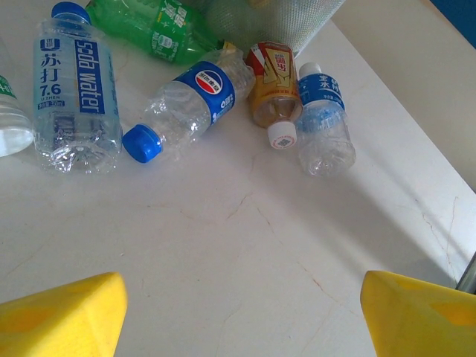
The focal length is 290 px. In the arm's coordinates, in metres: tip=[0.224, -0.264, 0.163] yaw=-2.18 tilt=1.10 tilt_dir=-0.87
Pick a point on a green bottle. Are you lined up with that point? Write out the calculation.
Green bottle: at (166, 27)
Going straight down, the gripper lands at: (148, 333)
Gap right in the picture ≈ -0.039 m (measured in the arm's xy plane; from this camera angle, the point appears right of the landing spot)
Gap up in the picture ≈ 0.269 m
Picture right, in the arm's axes = (cos(yaw), sin(yaw)) = (cos(-2.18), sin(-2.18)) = (-0.572, -0.820)
Picture up, in the arm's axes = (-sin(yaw), cos(yaw)) = (0.820, -0.572)
Move = gap right * picture right + gap up * picture up = -0.039 * (-0.572, -0.820) + 0.269 * (0.820, -0.572) = (0.243, -0.122) m
Target = tip + move = (0.224, -0.264) + (0.243, -0.122) = (0.467, -0.386) m
Length of the move = sqrt(0.243^2 + (-0.122)^2) = 0.272 m
Lined up (within 0.02 m)? 0.272 >= 0.02, so no
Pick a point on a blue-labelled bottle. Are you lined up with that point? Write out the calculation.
Blue-labelled bottle: at (78, 132)
Going straight down, the gripper lands at: (148, 333)
Gap right in the picture ≈ -0.076 m
Gap up in the picture ≈ 0.111 m
Picture right, in the arm's axes = (cos(yaw), sin(yaw)) = (cos(-2.18), sin(-2.18)) = (-0.572, -0.820)
Picture up, in the arm's axes = (-sin(yaw), cos(yaw)) = (0.820, -0.572)
Move = gap right * picture right + gap up * picture up = -0.076 * (-0.572, -0.820) + 0.111 * (0.820, -0.572) = (0.134, -0.001) m
Target = tip + move = (0.224, -0.264) + (0.134, -0.001) = (0.358, -0.265) m
Length of the move = sqrt(0.134^2 + (-0.001)^2) = 0.134 m
Lined up (within 0.02 m)? 0.134 >= 0.02, so no
